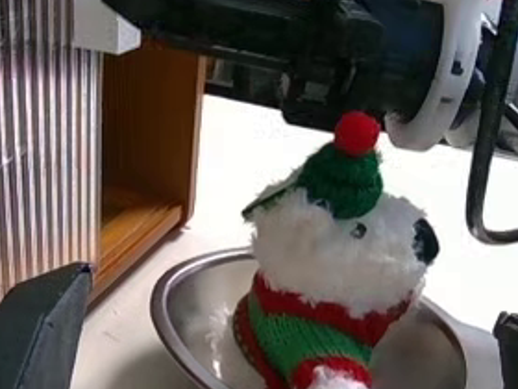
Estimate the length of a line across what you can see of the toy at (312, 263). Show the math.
Actual size ≈ 6.2 cm
Opposite edges: (253, 246), (417, 294)
Apparent size = √((417 − 253)² + (294 − 246)²) = 171 px
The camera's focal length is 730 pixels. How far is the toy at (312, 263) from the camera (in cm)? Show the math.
Distance = focal length × actual size / apparent size = 730 × 6.2 / 171 = 26.5 cm
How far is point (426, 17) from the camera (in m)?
0.247
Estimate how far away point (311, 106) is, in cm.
26.0
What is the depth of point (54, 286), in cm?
9.5
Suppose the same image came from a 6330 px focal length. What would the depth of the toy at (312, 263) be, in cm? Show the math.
Distance = focal length × actual size / apparent size = 6330 × 6.2 / 171 = 229.5 cm
